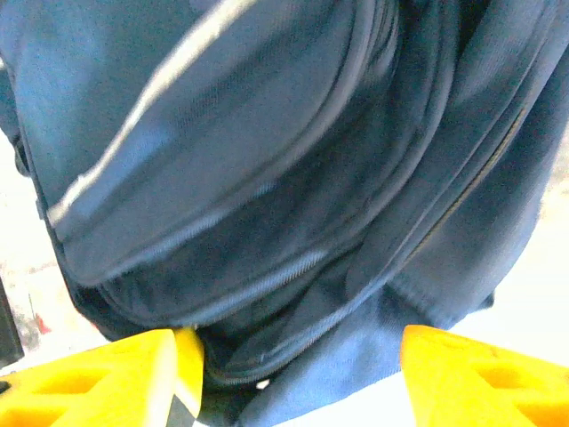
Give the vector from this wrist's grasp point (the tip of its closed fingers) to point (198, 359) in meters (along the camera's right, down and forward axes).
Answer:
(-0.041, 0.032, 0.065)

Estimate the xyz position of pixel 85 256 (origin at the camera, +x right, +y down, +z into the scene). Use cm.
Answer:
(-10.6, 2.3, 18.2)

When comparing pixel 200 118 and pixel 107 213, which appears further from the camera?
pixel 107 213

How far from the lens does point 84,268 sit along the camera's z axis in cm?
18.4

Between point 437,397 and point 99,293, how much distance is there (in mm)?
186

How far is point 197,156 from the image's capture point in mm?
133

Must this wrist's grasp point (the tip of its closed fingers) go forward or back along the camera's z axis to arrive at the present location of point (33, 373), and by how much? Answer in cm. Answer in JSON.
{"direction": "back", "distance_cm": 2.5}

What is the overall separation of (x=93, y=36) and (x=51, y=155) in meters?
0.07

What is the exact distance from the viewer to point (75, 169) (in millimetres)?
180

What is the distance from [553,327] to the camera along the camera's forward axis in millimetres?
134

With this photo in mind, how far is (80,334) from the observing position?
38.0 cm

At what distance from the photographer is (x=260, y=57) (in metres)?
0.11

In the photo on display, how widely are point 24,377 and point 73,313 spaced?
1.232 ft

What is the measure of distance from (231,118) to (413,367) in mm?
96

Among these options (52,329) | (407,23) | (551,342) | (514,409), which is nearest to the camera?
(514,409)

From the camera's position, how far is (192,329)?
0.542ft

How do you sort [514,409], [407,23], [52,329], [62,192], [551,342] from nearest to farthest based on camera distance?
[514,409]
[407,23]
[551,342]
[62,192]
[52,329]

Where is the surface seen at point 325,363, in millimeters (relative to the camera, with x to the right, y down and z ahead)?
(15, 58, 135)

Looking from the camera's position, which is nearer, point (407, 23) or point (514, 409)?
point (514, 409)

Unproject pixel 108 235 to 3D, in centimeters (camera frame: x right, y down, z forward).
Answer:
(-8.8, 1.1, 17.0)

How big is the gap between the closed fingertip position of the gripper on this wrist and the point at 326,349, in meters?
0.04

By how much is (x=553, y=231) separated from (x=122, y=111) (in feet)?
0.60

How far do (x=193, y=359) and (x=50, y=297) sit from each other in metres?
0.36

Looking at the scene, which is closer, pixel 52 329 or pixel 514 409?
pixel 514 409

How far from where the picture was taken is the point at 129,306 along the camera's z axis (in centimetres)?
18.0

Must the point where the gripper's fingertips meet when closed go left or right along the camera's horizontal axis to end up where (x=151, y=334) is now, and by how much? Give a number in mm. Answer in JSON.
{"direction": "left", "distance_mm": 35}

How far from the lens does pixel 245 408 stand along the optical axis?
0.15 meters
